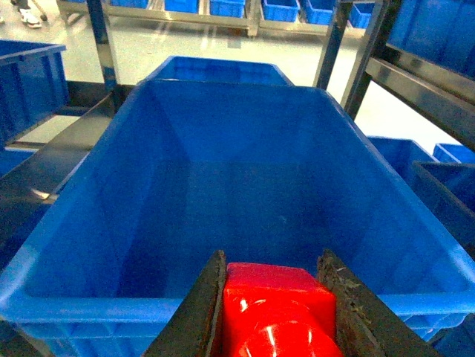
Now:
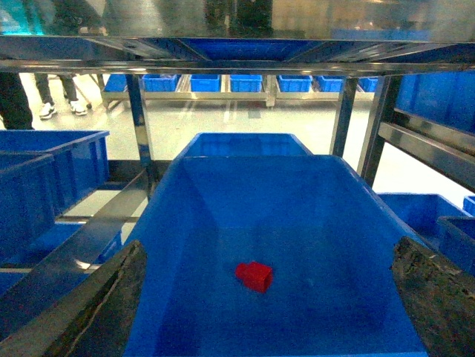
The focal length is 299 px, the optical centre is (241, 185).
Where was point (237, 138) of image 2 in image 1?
[215, 65]
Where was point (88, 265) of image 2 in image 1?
[47, 195]
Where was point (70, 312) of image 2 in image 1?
on the gripper
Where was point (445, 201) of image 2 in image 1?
[418, 147]
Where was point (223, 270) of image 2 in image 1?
[193, 204]
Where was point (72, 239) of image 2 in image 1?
[22, 167]
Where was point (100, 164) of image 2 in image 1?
[57, 85]
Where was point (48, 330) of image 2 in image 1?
on the gripper
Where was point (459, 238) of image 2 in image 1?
[430, 182]
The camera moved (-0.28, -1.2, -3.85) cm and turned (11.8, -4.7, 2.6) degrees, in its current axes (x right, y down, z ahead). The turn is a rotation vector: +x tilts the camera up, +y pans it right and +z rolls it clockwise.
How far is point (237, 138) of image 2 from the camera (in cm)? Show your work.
In image 1: (215, 65)
Lens distortion: small
With the camera's turn undone = (215, 65) rotated by (-11.8, 4.7, -2.6) degrees = (237, 133)
Disparity in y = 133 − 138 = -5 px, too small to triangulate
Depth by eye ≈ 103.8 cm
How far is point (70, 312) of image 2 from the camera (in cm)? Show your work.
In image 1: it moves with the camera, so can't triangulate
Depth by eye ≈ 6.9 cm
